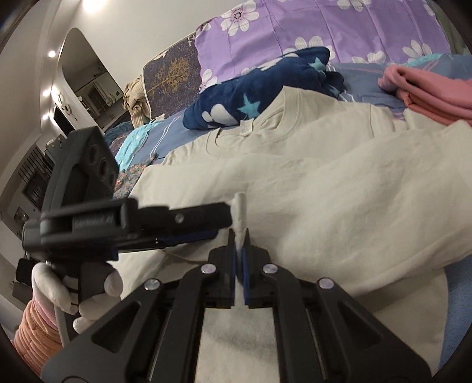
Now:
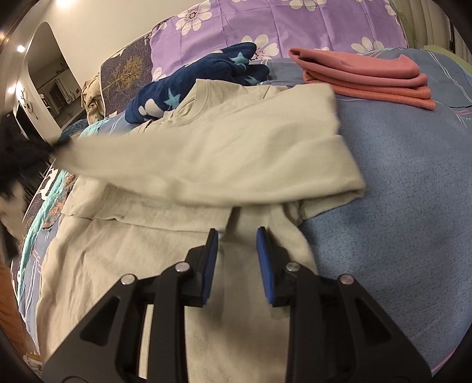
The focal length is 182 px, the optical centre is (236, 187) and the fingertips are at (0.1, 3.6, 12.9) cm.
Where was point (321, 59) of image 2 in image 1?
[422, 83]
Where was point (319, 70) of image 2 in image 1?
[421, 96]
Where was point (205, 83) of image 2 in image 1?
[296, 93]
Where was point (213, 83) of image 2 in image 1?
[305, 94]
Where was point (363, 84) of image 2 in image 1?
[455, 115]
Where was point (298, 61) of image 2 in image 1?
[403, 83]
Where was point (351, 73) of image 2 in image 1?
[447, 103]
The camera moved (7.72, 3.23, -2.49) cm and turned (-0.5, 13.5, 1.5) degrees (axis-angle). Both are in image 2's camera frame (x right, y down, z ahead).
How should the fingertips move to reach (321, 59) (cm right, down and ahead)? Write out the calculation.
Match in image 1: (422, 83)
Lens distortion: too large to triangulate
Depth by eye ≈ 16.1 cm
Right of the camera ≈ 10.3 cm
Down from the camera ≈ -15.5 cm
From the fingertips = (right, down, depth) − fingertips = (10.3, -15.5, 16.1) − (0.1, 3.6, 12.9) = (10.2, -19.1, 3.2) cm
If I closed now, would that point be between the fingertips? no
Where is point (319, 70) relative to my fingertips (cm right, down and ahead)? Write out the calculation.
Match in image 1: (421, 96)
Lens distortion: too large to triangulate
Depth by eye ≈ 16.7 cm
Right of the camera ≈ 10.0 cm
Down from the camera ≈ -14.0 cm
From the fingertips = (right, down, depth) − fingertips = (10.0, -14.0, 16.7) − (0.1, 3.6, 12.9) = (9.9, -17.6, 3.8) cm
If I closed now, would that point be between the fingertips? no
